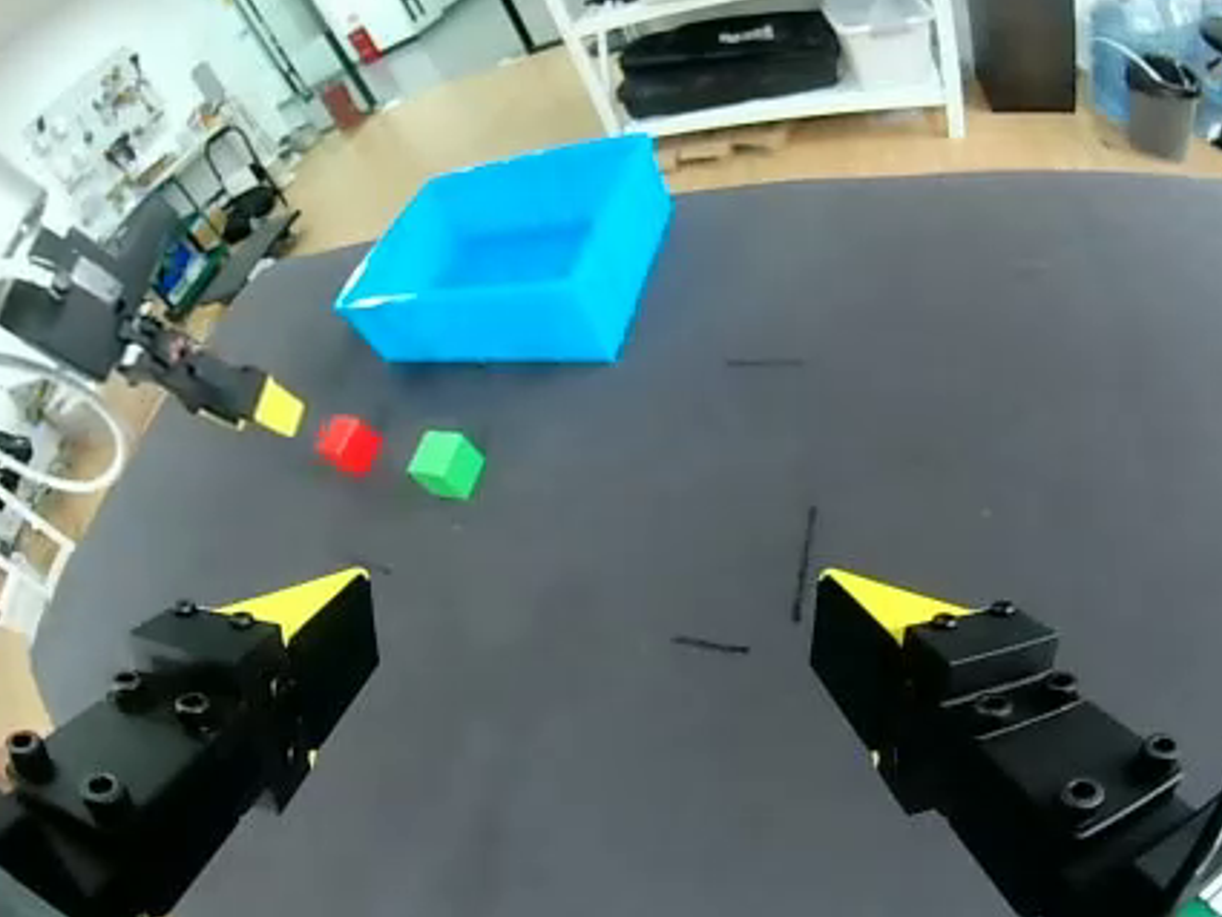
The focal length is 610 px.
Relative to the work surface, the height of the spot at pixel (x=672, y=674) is zero inches.
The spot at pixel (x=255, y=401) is five inches above the work surface.
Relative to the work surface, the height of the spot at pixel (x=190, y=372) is six inches.
